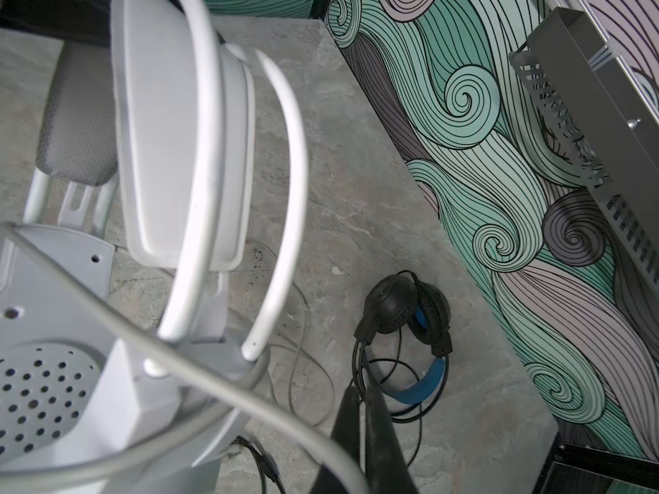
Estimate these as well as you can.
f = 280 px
- Find the distance between pixel (373, 472) and the camera. Roughly is fine.
- 61mm
- Report the depth value at pixel (391, 317). Roughly is fine.
- 435mm
- Depth reading at pixel (316, 357)? Roughly is fine.
- 459mm
- Need depth of pixel (175, 211) from the camera. Roughly is fine.
- 78mm
- How far away from the viewer does pixel (337, 37) sit? Roughly is fine.
- 747mm
